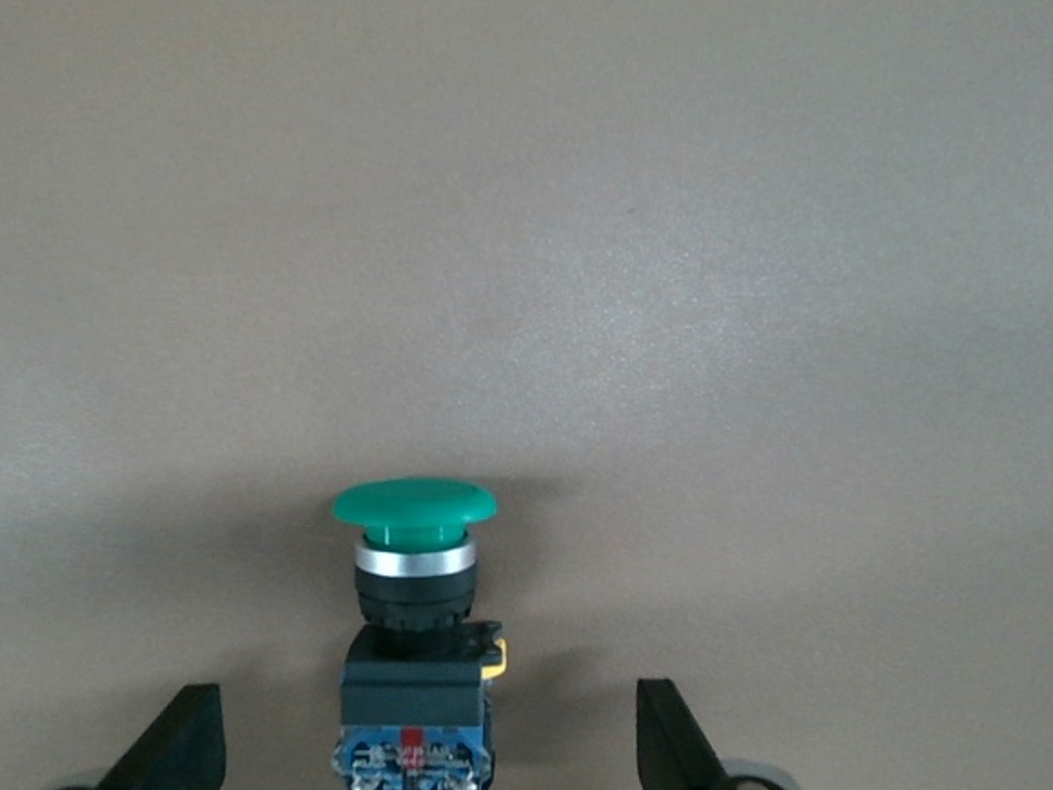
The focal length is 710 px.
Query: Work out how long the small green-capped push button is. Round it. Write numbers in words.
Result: Four centimetres
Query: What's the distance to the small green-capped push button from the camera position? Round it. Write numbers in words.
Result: Sixteen centimetres
